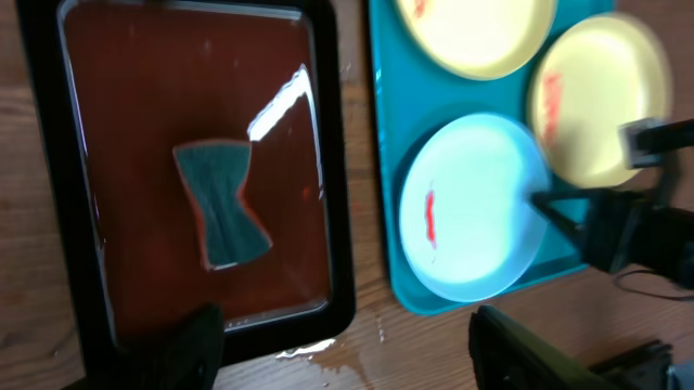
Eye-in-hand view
In camera coordinates, the spot at (92, 73) has a depth of 9.3 inches.
The spot at (415, 95) is farther from the camera than the spot at (22, 328) by 3.6 inches.
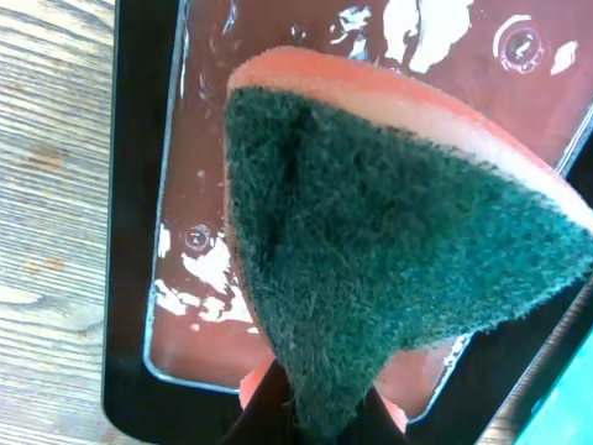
In camera coordinates, the spot at (297, 357) has a depth of 2.4 inches.
The spot at (75, 357) is farther from the camera than the spot at (557, 37) by 3.8 inches.
